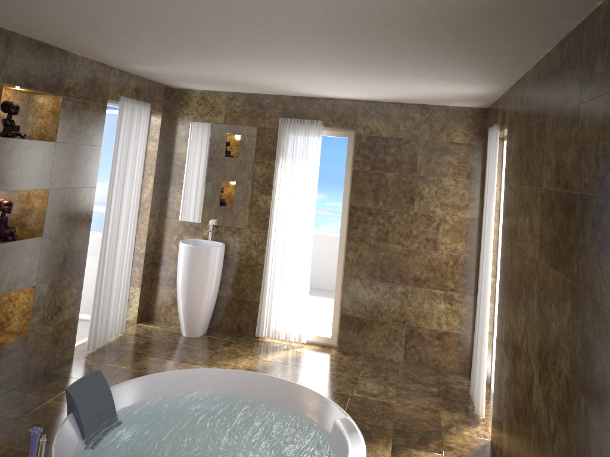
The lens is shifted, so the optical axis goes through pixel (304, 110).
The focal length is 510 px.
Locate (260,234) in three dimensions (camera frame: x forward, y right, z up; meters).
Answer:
(5.35, -0.46, -1.29)

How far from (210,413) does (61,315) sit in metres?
1.55

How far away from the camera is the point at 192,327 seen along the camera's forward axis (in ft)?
16.5

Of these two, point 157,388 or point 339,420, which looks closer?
point 339,420

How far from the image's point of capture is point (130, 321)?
5322 millimetres

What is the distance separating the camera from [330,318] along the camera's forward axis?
6205 mm

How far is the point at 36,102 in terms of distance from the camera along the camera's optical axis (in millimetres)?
4026

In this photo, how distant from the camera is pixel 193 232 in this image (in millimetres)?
5505

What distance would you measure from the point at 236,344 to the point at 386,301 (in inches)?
59.8

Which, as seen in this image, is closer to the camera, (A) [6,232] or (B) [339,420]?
(B) [339,420]

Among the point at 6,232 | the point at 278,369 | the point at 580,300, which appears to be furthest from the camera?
the point at 278,369

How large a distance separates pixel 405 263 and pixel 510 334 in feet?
6.11

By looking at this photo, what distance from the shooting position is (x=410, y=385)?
14.5ft

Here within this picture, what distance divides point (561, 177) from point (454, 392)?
2.92 m

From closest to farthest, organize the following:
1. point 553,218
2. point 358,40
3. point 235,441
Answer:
point 553,218, point 358,40, point 235,441

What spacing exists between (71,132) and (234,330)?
104 inches

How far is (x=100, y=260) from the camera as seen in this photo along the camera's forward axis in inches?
179

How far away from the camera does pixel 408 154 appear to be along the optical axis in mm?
5129

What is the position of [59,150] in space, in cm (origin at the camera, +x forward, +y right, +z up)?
(399, -190, -31)

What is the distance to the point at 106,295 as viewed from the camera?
183 inches

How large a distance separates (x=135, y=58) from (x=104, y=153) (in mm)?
1861

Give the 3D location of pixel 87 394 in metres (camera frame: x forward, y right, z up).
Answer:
(3.18, -1.34, -1.76)

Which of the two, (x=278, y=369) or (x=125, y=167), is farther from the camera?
(x=125, y=167)
